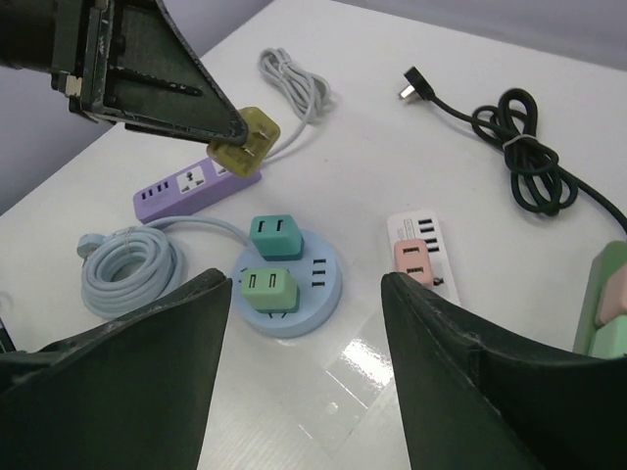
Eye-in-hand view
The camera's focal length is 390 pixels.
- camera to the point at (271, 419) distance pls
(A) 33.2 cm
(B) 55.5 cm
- (A) 33.2 cm
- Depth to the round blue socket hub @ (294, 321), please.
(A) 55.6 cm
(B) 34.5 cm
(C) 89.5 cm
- (B) 34.5 cm
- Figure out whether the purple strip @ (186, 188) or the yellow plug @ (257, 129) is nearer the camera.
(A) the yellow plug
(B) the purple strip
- (A) the yellow plug
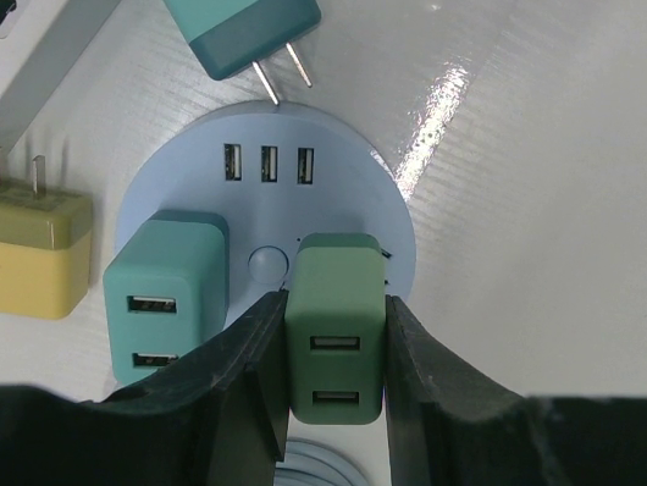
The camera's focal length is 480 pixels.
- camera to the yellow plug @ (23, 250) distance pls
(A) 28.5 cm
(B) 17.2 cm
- (B) 17.2 cm
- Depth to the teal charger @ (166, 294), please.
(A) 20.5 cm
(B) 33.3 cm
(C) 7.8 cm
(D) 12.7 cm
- (D) 12.7 cm
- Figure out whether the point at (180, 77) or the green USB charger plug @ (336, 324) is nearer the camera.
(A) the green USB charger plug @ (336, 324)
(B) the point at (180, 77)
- (A) the green USB charger plug @ (336, 324)
